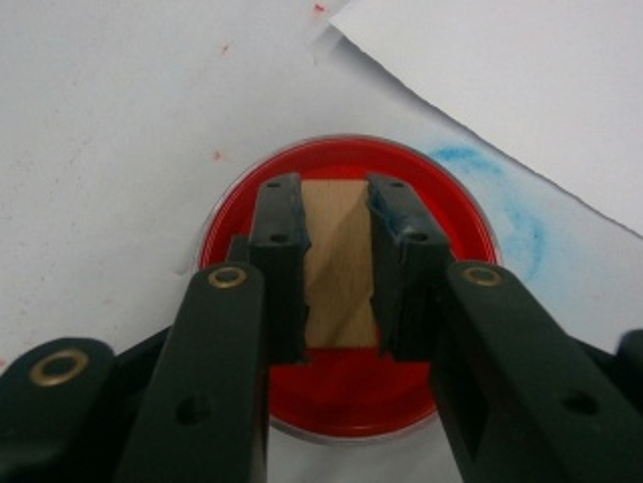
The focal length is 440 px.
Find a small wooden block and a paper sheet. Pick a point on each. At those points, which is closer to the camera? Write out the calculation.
Small wooden block: pixel (336, 260), depth ~ 9.8 cm
Paper sheet: pixel (589, 85), depth ~ 13.3 cm
Depths: 9.8 < 13.3
Closer to the camera: small wooden block
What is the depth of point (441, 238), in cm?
8.1
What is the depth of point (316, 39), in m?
0.139
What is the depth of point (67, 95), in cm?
13.8
